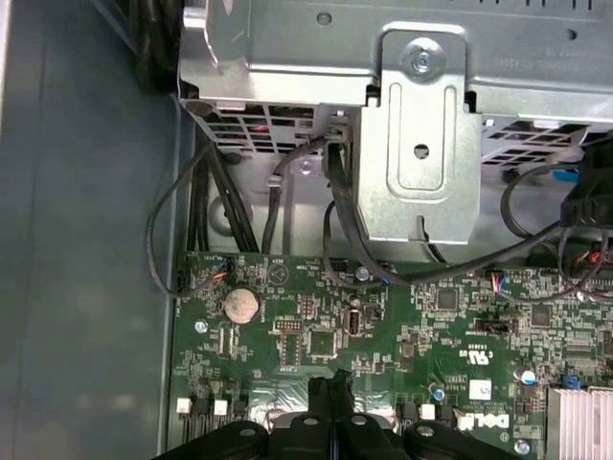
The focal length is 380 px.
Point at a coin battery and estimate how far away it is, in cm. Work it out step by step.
Position in the image: (241, 305)
Edge pixels: (228, 317), (254, 291)
Apparent span = sqrt((254 - 228)^2 + (317 - 291)^2) = 37 px
Real span ≈ 2.1 cm
Depth = focal length * real span / apparent span = 380 * 2.1 / 37 = 21.6 cm
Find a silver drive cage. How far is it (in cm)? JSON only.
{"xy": [421, 125], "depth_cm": 14.9}
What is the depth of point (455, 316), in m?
0.229
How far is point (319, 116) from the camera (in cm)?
16.8
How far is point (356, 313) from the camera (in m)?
0.216
